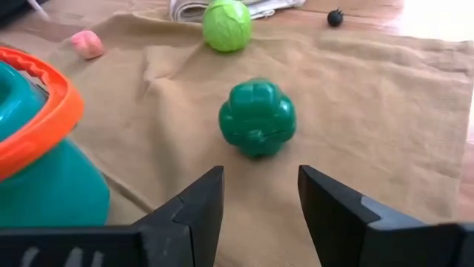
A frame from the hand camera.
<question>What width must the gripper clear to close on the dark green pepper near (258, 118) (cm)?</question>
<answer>4.5</answer>
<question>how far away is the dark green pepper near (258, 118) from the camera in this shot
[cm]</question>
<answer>13.7</answer>
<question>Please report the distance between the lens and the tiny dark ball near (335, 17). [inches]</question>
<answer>9.3</answer>
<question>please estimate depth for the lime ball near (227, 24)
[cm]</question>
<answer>22.0</answer>
